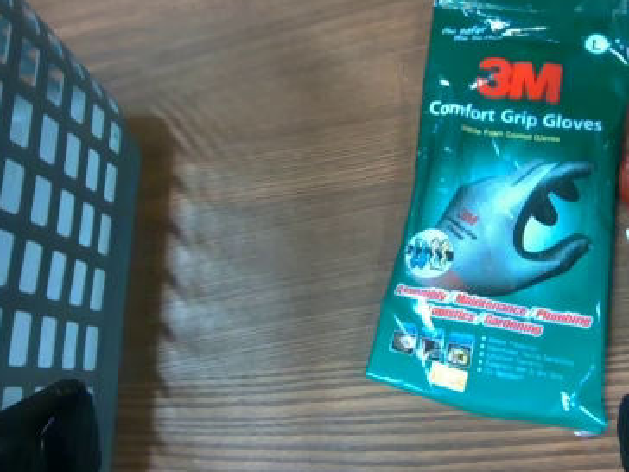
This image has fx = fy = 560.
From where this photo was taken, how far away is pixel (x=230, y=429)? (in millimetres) 375 millimetres
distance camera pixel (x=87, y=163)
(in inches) 14.3 inches
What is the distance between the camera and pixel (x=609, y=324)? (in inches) 12.8 inches
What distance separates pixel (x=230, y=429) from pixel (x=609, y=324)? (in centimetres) 24.7 centimetres
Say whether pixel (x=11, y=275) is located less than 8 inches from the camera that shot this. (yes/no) No
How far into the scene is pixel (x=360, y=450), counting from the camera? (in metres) 0.349 metres
